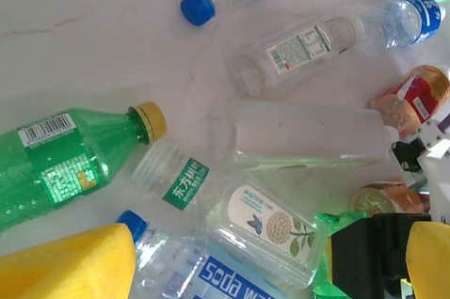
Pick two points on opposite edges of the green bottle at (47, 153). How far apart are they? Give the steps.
Physical size ≈ 5.4 cm
Opposite edges: (33, 124), (70, 199)
Apparent size = sqrt((70 - 33)^2 + (199 - 124)^2) = 84 px
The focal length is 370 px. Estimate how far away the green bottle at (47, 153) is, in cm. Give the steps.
Depth = focal length * physical size / apparent size = 370 * 5.4 / 84 = 23.8 cm
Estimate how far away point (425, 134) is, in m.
0.287
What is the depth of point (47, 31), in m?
0.304
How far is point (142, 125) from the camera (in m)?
0.277
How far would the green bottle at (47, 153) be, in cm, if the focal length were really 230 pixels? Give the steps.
Depth = focal length * physical size / apparent size = 230 * 5.4 / 84 = 14.8 cm
